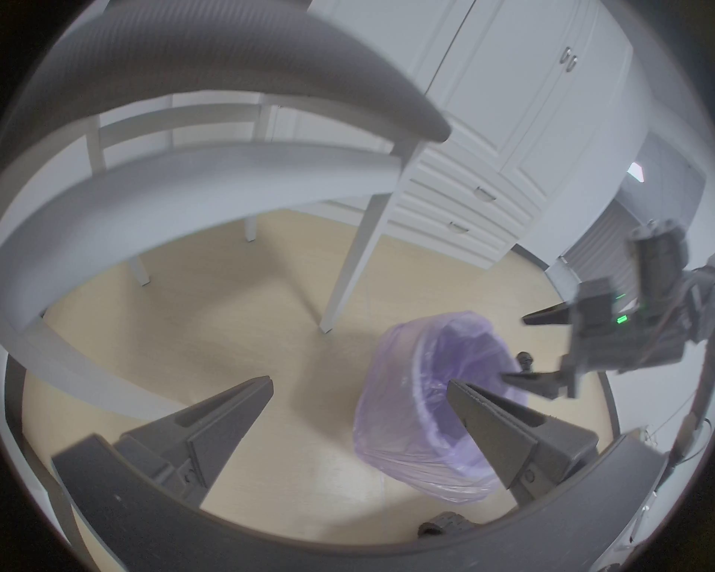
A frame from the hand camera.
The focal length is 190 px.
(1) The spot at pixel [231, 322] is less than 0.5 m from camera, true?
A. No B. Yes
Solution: B
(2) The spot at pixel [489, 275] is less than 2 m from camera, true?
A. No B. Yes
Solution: B
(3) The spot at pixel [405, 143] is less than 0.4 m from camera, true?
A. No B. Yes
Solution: B
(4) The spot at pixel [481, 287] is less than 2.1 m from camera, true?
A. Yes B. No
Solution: A
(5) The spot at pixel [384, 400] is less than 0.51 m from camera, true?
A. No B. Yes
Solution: B
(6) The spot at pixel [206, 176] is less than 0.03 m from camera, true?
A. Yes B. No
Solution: B
